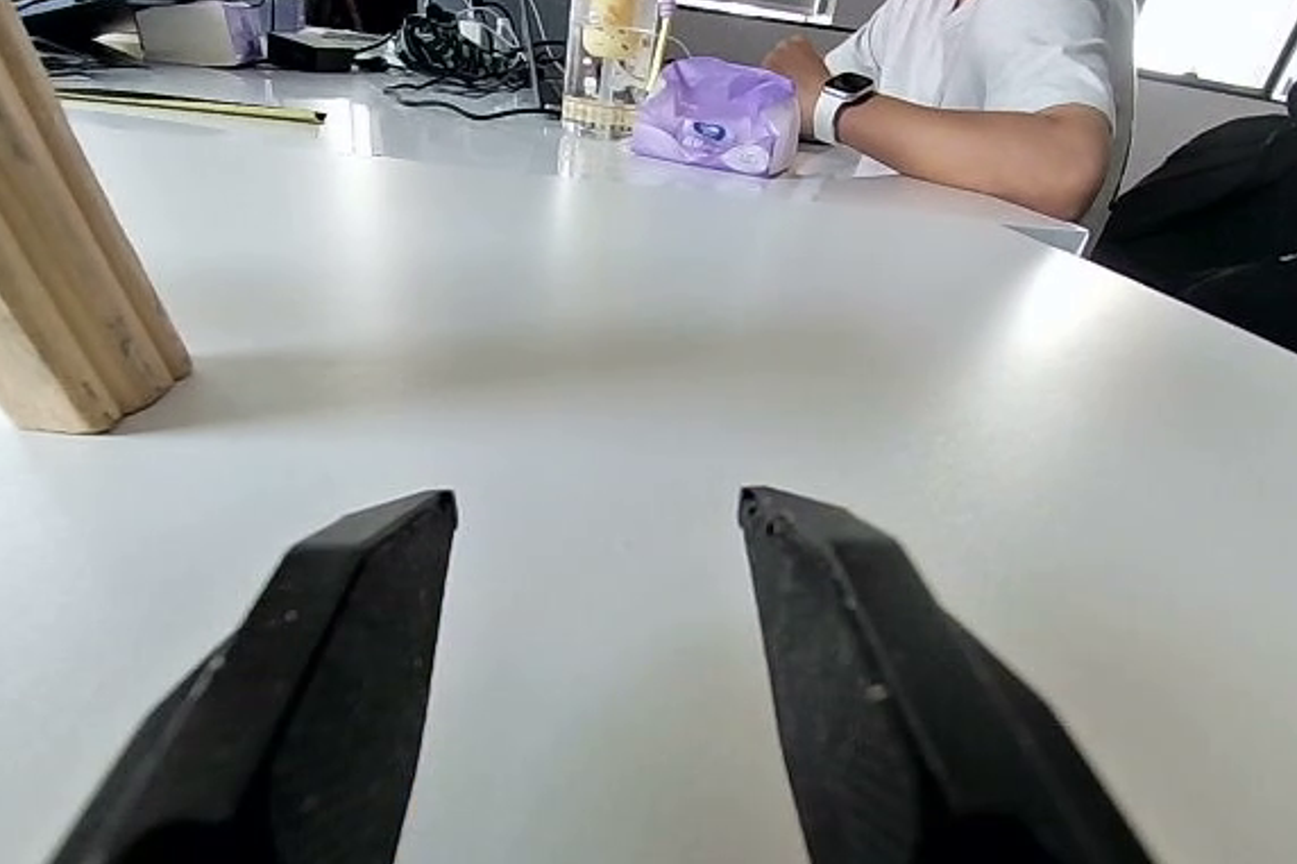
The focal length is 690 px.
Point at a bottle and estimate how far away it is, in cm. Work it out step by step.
Position in the image: (611, 1)
Opposite edges: (572, 6), (669, 15)
Apparent size = √((669 - 572)² + (15 - 6)²) = 97 px
Actual size ≈ 9.3 cm
Distance = focal length · actual size / apparent size = 690 · 9.3 / 97 = 66.2 cm
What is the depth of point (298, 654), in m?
0.060
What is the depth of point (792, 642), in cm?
8.0
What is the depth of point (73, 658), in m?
0.124
